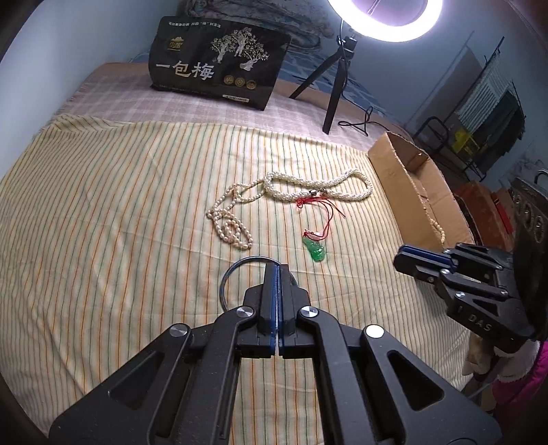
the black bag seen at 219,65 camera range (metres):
0.276
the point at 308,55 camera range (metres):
0.905
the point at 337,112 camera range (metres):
0.463
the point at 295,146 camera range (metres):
0.307
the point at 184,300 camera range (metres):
0.151
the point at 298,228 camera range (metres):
0.228
